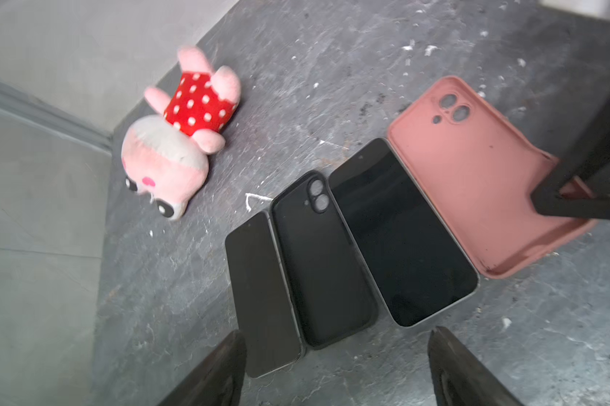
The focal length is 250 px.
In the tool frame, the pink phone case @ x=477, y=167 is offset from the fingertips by 11.2 centimetres right, 2.7 centimetres up and 12.6 centimetres forward.
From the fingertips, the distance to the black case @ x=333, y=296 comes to 12.7 centimetres.
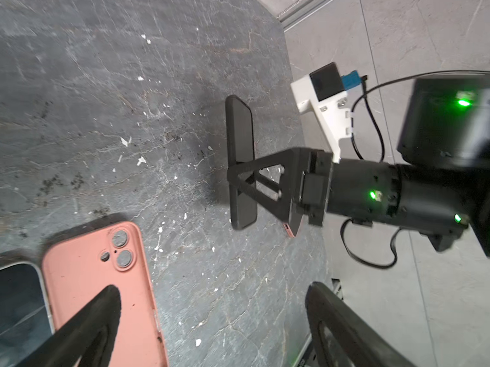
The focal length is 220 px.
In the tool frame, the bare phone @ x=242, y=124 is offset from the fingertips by 3.3 centimetres right, 2.3 centimetres up and 19.7 centimetres forward.
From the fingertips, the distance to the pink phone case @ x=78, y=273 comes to 13.7 centimetres.
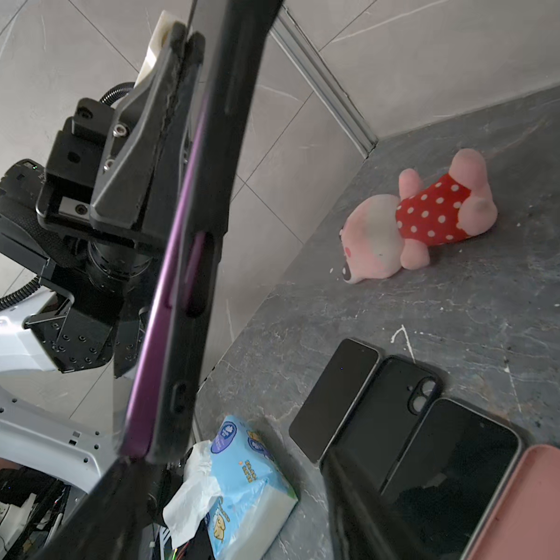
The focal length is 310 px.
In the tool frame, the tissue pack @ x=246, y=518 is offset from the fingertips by 0.8 centimetres right, 27.6 centimetres down and 13.3 centimetres forward.
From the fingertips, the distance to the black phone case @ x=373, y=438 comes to 29.4 centimetres.
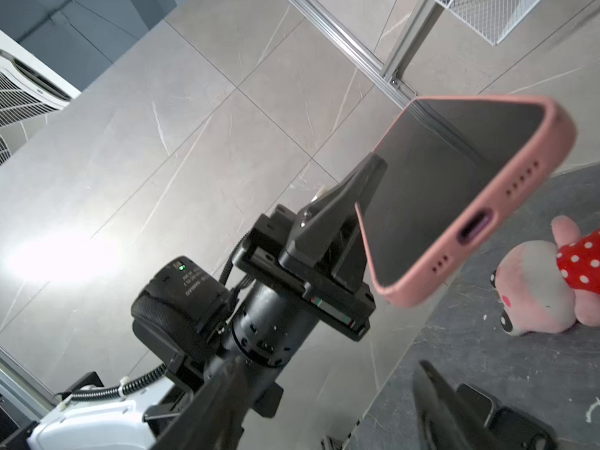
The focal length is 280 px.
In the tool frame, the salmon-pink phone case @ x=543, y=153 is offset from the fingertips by 5.3 centimetres right, 6.9 centimetres up and 0.7 centimetres forward.
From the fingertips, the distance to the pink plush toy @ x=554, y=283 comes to 36.9 centimetres.
